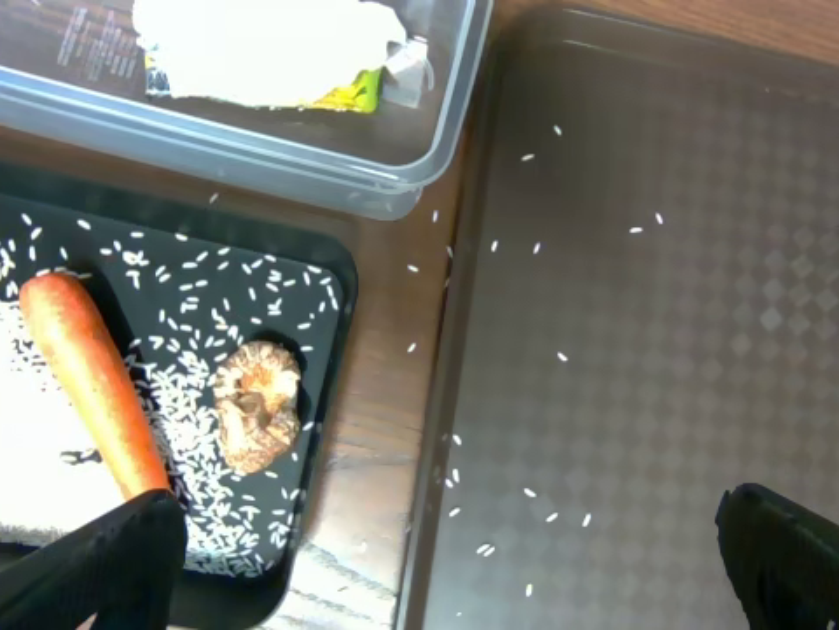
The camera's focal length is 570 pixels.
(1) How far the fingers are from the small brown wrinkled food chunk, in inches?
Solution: 8.2 inches
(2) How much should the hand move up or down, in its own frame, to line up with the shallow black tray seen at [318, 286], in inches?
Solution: Down: 1.9 inches
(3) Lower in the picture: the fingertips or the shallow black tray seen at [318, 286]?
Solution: The fingertips
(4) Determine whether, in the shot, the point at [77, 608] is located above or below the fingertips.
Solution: Below
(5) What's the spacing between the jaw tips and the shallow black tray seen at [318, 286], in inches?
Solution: 9.0 inches
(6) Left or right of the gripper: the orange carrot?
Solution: Left
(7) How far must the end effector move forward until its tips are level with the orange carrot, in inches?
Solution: 6.1 inches
